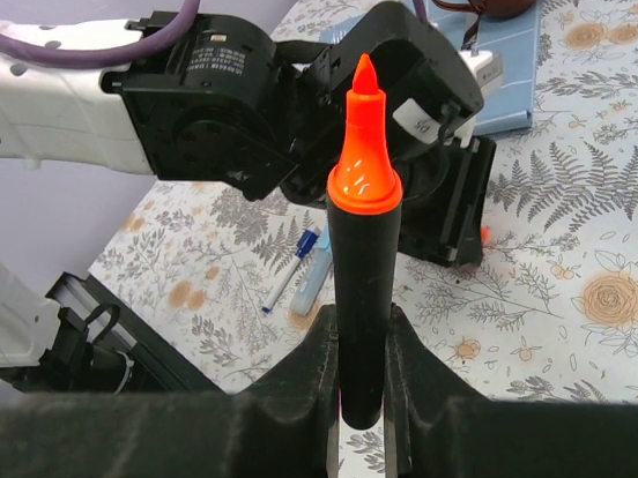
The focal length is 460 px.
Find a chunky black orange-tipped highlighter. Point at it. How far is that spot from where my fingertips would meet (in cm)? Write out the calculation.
Where the fingertips would meet: pixel (366, 316), depth ≈ 14.9 cm
Chunky black orange-tipped highlighter: pixel (365, 192), depth ≈ 9.1 cm
Forward = object depth − fingertip depth = 9.1 − 14.9 = -5.8 cm
Right of the fingertips ≈ 0.0 cm
Down from the fingertips ≈ -3.2 cm
Distance = √(forward² + right² + down²) = √((-5.8)² + 0.0² + (-3.2)²) = 6.6 cm
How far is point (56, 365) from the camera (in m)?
0.461
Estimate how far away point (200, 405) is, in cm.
3.5
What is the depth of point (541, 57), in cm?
50.3
